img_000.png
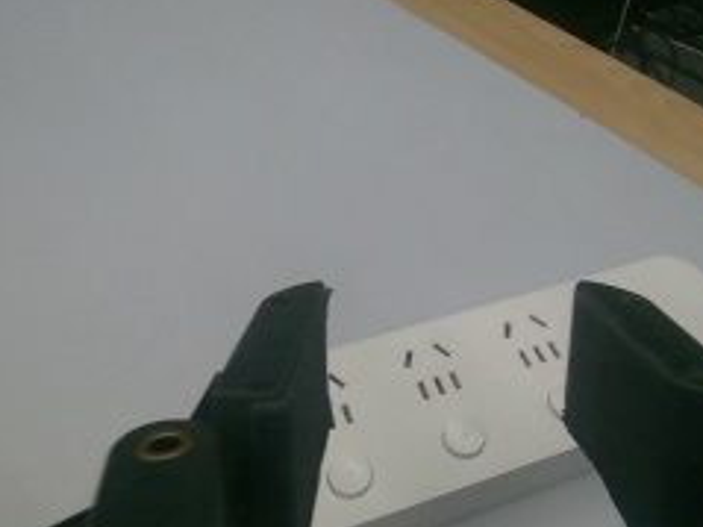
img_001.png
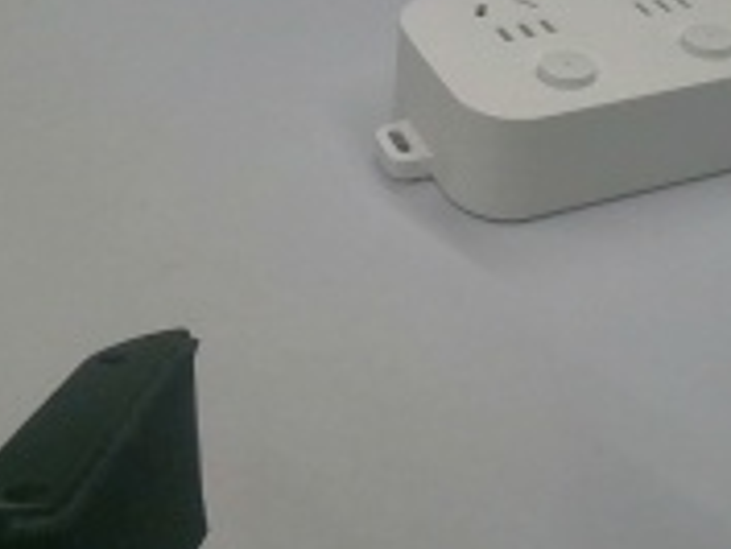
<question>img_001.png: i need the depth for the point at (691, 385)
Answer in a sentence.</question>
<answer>The point at (691, 385) sits 191 mm from the camera.</answer>
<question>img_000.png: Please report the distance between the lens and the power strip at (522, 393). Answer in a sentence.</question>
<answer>Along the camera's viewing axis, the power strip at (522, 393) is 231 mm out.</answer>
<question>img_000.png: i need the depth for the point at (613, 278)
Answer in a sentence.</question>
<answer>From where the picture was taken, the point at (613, 278) is about 266 mm away.</answer>
